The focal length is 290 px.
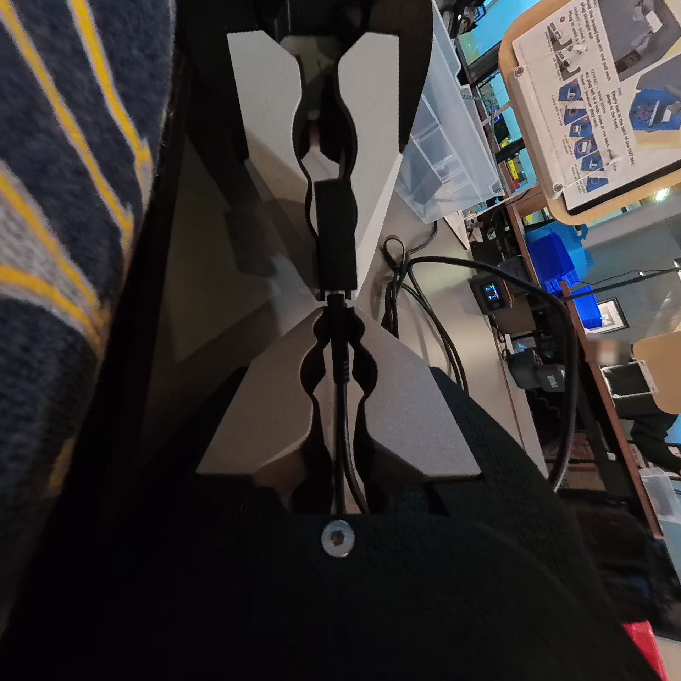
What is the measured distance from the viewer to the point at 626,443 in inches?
50.15

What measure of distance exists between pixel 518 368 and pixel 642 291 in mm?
3704

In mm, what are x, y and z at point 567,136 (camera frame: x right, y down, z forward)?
(373, -335, 468)

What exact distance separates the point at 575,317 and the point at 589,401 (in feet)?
1.434

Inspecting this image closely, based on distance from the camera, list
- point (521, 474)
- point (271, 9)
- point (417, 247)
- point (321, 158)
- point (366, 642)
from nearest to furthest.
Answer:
point (366, 642) < point (521, 474) < point (271, 9) < point (321, 158) < point (417, 247)

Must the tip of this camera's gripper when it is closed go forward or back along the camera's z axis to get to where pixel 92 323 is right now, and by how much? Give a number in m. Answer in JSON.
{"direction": "back", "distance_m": 0.095}

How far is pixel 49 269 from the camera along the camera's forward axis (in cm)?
4.6

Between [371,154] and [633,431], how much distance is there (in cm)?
248.7

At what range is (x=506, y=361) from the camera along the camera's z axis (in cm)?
59.9

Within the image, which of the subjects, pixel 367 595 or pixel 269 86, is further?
pixel 269 86

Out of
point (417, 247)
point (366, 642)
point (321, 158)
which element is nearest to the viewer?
point (366, 642)

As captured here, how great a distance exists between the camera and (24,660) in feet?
0.223

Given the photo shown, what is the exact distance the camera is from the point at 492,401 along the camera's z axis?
435 mm

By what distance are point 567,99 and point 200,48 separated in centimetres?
61.1

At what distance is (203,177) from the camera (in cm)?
14.8

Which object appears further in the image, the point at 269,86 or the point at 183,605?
the point at 269,86

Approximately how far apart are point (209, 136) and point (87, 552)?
0.190m

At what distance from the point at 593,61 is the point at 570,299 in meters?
1.329

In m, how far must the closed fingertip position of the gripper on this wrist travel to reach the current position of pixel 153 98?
0.105

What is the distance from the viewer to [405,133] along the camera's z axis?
0.117 metres

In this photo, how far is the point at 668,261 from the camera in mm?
2947

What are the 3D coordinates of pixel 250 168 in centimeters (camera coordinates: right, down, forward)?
(-3.6, -6.9, 11.5)

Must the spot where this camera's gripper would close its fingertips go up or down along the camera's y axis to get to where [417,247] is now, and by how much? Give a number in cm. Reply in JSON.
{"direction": "up", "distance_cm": 10.0}

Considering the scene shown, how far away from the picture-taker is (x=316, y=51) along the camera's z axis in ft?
0.400

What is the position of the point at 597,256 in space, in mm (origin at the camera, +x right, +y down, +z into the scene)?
(2963, -971, 3295)

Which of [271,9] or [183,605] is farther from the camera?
[271,9]

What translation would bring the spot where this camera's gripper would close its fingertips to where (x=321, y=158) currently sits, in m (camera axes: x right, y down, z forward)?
(-0.016, -0.143, 0.093)
